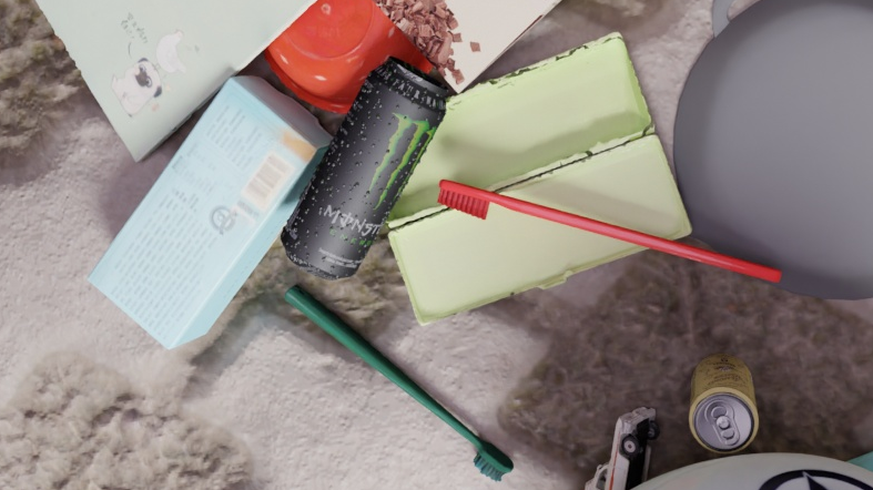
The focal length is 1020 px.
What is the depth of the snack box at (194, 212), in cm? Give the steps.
Edges: (294, 100), (137, 324)
Actual size parallel to the image plane ≈ 17.9 cm
Apparent size = sqrt((294 - 137)^2 + (324 - 100)^2) = 274 px
Distance from the camera = focal length * actual size / apparent size = 1020 * 17.9 / 274 = 66.6 cm
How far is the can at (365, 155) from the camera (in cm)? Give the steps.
Edges: (420, 70), (307, 272)
Actual size parallel to the image plane ≈ 14.1 cm
Apparent size = sqrt((420 - 307)^2 + (272 - 70)^2) = 231 px
Distance from the camera = focal length * actual size / apparent size = 1020 * 14.1 / 231 = 62.3 cm
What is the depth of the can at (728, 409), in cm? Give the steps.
Edges: (724, 354), (724, 454)
Actual size parallel to the image plane ≈ 5.9 cm
Apparent size = 454 - 354 = 100 px
Distance from the camera = focal length * actual size / apparent size = 1020 * 5.9 / 100 = 60.2 cm
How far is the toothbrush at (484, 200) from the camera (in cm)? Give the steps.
Edges: (438, 191), (778, 282)
Actual size parallel to the image plane ≈ 21.2 cm
Apparent size = sqrt((778 - 438)^2 + (282 - 191)^2) = 352 px
Distance from the camera = focal length * actual size / apparent size = 1020 * 21.2 / 352 = 61.4 cm
